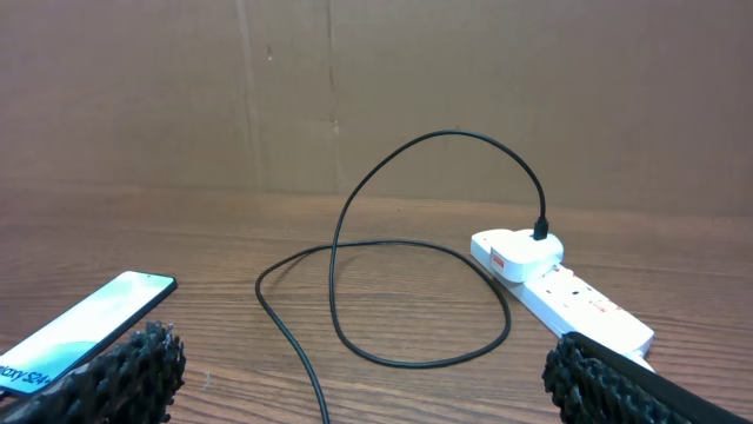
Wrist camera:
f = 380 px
Check whether the phone at (82, 331) lies right of the TCP. (yes/no)
No.
What's the remaining forward stroke to the phone at (82, 331)? In cm, please. A rough figure will do. Use a full sentence.
The approach depth from the fingertips to the phone at (82, 331) is about 20 cm.
